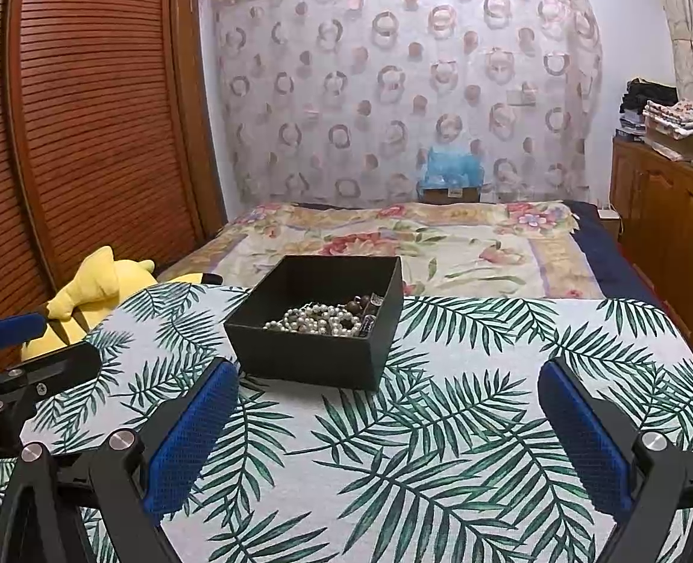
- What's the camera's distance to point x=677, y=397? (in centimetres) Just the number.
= 19.6
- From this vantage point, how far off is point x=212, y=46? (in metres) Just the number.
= 1.953
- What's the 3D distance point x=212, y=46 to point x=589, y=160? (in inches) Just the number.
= 96.4
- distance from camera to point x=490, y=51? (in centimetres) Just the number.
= 161.6
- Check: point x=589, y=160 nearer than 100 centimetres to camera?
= No.
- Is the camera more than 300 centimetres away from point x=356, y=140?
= No.
